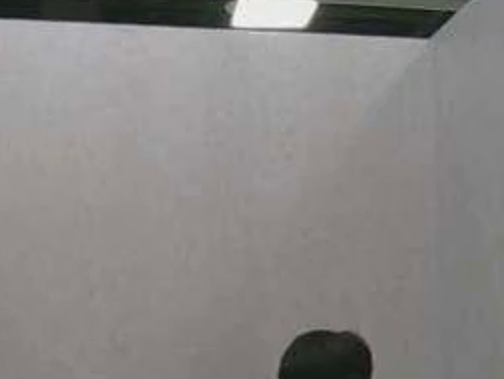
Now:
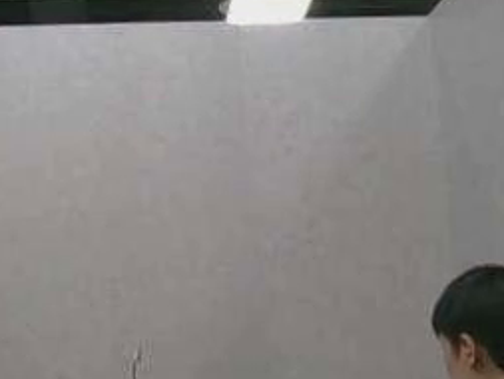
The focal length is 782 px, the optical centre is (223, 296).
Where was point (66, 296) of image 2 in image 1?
[67, 284]
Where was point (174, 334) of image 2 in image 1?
[167, 327]
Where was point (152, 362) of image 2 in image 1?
[145, 352]
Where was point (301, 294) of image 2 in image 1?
[291, 296]
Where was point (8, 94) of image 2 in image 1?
[23, 86]
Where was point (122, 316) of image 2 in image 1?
[119, 306]
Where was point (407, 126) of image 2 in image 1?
[402, 143]
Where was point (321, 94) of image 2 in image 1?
[323, 107]
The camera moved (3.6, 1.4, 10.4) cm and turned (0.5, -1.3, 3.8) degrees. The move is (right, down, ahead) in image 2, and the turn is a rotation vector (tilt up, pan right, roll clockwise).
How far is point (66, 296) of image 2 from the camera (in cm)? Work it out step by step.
In image 1: (67, 284)
Lens distortion: small
Corrected for the turn = (67, 284) rotated by (-0.5, 1.3, -3.8) degrees = (85, 301)
Disparity in x = 85 - 66 = 19 px
Pixels from centre = 85 - 223 = -138 px
Depth = (focal length * move right - pixels from centre * move ahead) / disparity = (782 * 3.6 - (-138) * 10.4) / 19 = (2815.2 - (-1435.2)) / 19 = 4250.4 / 19 = 223.7 cm
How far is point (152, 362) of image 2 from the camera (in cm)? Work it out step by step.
In image 1: (145, 352)
Lens distortion: small
Corrected for the turn = (145, 352) rotated by (-0.5, 1.3, -3.8) degrees = (167, 363)
Disparity in x = 167 - 152 = 15 px
Pixels from centre = 167 - 223 = -56 px
Depth = (focal length * move right - pixels from centre * move ahead) / disparity = (782 * 3.6 - (-56) * 10.4) / 15 = (2815.2 - (-582.4)) / 15 = 3397.6 / 15 = 226.5 cm
